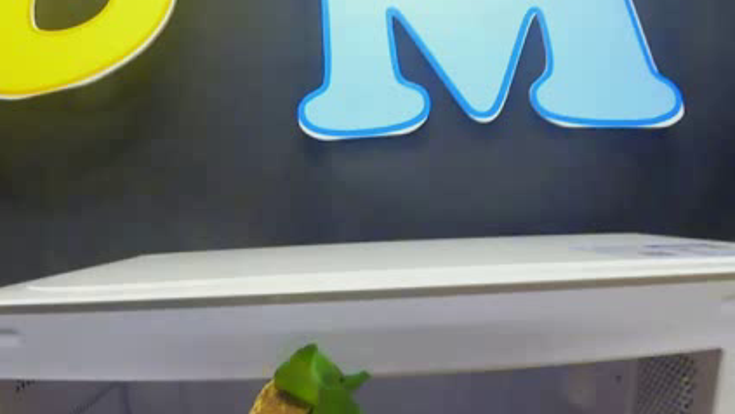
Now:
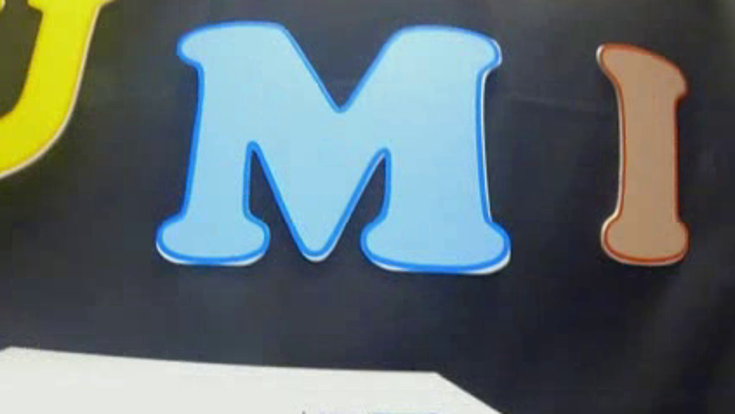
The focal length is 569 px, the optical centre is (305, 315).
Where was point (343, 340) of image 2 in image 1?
[529, 213]
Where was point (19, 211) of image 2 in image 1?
[122, 120]
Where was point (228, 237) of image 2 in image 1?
[383, 105]
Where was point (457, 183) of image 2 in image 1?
[616, 38]
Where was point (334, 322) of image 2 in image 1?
[507, 193]
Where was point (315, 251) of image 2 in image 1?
[483, 111]
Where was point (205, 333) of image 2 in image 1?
[372, 219]
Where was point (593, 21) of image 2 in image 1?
out of view
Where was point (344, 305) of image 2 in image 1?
[517, 173]
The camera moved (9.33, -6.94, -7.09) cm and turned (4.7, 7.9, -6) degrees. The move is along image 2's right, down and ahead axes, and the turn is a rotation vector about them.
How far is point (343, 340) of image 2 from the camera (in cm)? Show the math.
Match in image 1: (529, 213)
Lens distortion: too large to triangulate
Estimated depth ≈ 53.7 cm
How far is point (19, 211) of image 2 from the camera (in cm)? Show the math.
Match in image 1: (122, 120)
Lens distortion: too large to triangulate
Estimated depth ≈ 53.3 cm
